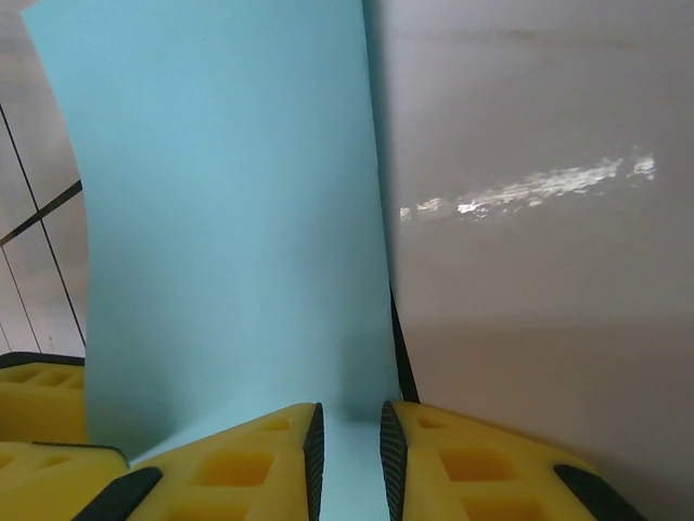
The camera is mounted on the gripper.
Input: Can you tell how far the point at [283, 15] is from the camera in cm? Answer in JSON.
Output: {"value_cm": 8.3}
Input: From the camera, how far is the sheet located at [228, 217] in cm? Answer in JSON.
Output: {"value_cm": 11.1}
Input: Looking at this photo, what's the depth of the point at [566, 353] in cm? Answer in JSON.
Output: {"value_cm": 6.6}
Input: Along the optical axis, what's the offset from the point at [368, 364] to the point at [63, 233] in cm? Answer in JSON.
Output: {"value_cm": 10.3}
